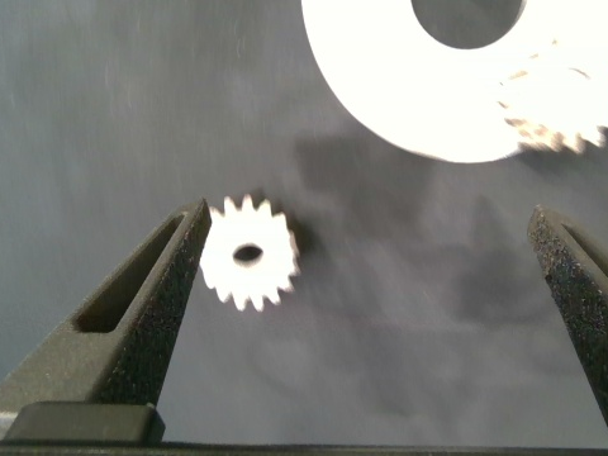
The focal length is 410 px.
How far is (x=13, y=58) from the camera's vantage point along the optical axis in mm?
191

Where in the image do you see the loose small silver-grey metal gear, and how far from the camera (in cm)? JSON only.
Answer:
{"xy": [248, 253], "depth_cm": 18.3}

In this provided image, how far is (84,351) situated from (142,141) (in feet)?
0.450

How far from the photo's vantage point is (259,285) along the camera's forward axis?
17.7 cm

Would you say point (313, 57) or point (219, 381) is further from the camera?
point (219, 381)

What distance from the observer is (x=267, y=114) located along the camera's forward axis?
0.186m

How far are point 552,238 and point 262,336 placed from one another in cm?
14.3

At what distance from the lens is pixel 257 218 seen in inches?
6.82

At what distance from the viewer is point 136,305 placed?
3.36 inches

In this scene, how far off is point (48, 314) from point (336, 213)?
0.152 metres

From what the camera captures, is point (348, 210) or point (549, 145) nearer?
point (549, 145)

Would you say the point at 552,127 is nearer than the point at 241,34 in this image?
Yes

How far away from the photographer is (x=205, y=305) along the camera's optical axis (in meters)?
0.206

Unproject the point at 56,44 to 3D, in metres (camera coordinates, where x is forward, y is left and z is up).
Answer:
(0.188, 0.109, 0.081)

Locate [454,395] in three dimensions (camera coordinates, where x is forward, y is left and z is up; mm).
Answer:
(205, -77, -86)

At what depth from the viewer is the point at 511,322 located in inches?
7.69

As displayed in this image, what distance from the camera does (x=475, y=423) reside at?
207 mm

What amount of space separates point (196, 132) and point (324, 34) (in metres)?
0.071
